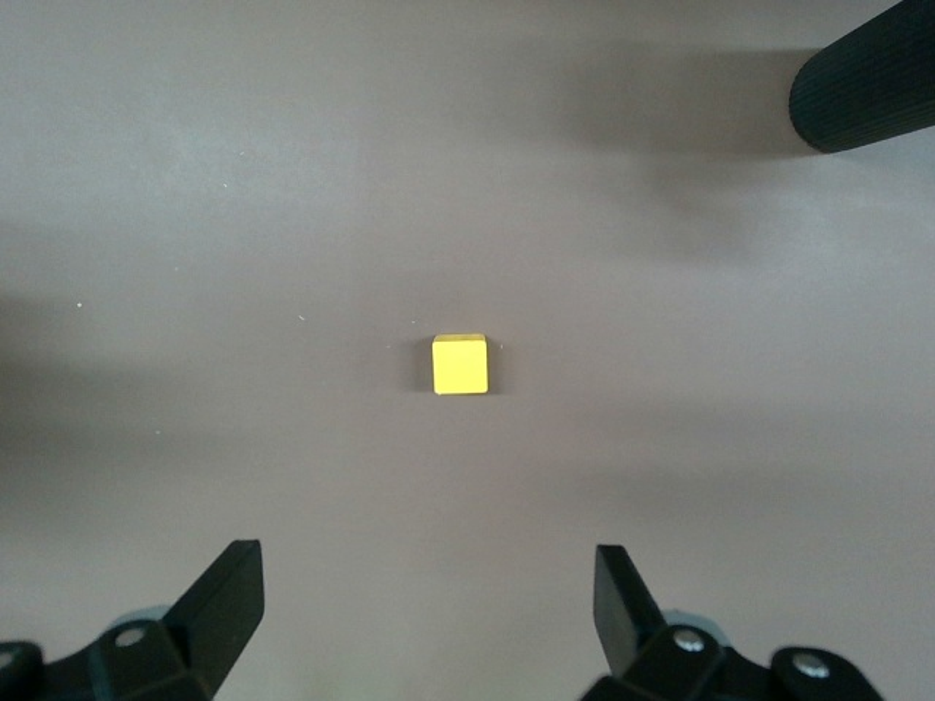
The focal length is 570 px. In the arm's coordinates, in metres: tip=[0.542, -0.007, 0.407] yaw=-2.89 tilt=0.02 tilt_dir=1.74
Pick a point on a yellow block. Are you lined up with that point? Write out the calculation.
Yellow block: pixel (459, 354)
Where the gripper would land: (456, 365)
Gap right in the picture ≈ 0.003 m
Gap up in the picture ≈ 0.011 m
Picture right, in the arm's axes = (cos(yaw), sin(yaw)) = (cos(-2.89), sin(-2.89)) = (-0.969, -0.249)
Picture up, in the arm's axes = (-sin(yaw), cos(yaw)) = (0.249, -0.969)
Move = gap right · picture right + gap up · picture up = 0.003 · (-0.969, -0.249) + 0.011 · (0.249, -0.969) = (0.000, -0.011) m
Target = tip + move = (0.542, -0.007) + (0.000, -0.011) = (0.542, -0.018) m
Distance to move = √(0.000² + (-0.011)²) = 0.011 m
Lined up (within 0.02 m)? 0.011 < 0.02, so yes
